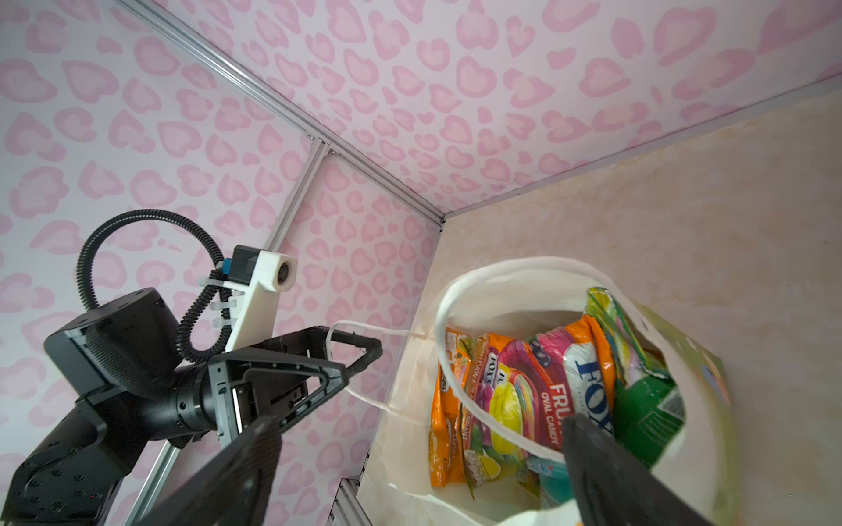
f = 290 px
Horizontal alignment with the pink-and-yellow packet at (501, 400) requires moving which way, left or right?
right
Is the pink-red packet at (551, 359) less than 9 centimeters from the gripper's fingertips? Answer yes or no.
no
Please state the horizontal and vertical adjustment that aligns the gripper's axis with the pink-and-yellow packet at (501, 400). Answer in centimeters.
right: 7.3 centimeters, down: 12.3 centimeters
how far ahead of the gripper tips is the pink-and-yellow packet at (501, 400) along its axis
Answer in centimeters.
~11.4 centimeters
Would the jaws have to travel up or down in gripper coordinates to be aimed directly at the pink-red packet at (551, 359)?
down
